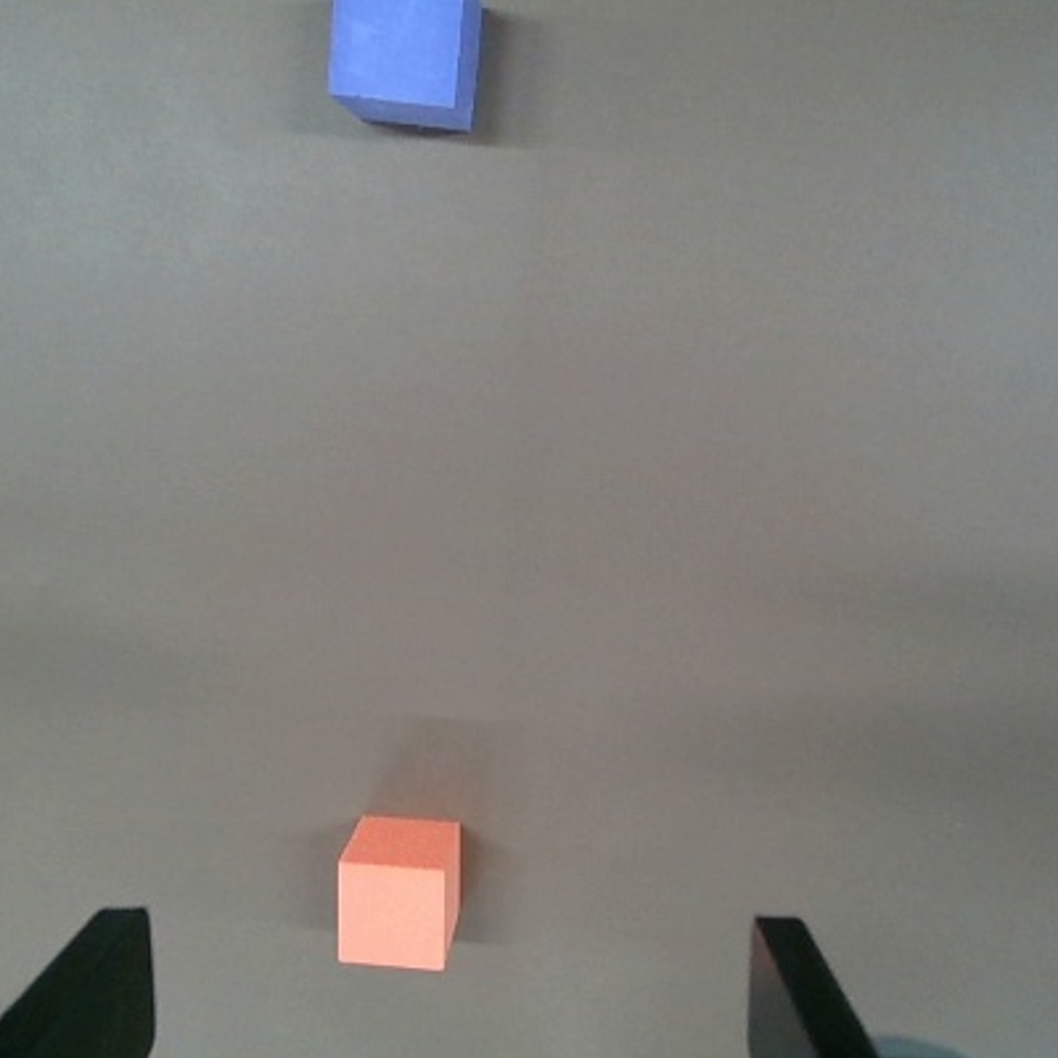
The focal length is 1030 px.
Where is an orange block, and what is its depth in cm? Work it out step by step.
Location: (400, 863)
Edge pixels: (399, 818), (399, 966)
Apparent span = 966 - 818 = 148 px
Actual span ≈ 8.3 cm
Depth = focal length × actual span / apparent span = 1030 × 8.3 / 148 = 57.8 cm
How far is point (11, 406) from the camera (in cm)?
57.9
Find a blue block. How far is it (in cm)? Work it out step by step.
Location: (406, 14)
Edge pixels: (331, 35), (476, 49)
Apparent span = √((476 - 331)² + (49 - 35)²) = 146 px
Actual span ≈ 6.7 cm
Depth = focal length × actual span / apparent span = 1030 × 6.7 / 146 = 47.3 cm
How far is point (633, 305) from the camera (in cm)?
54.3
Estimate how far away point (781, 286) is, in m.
0.536
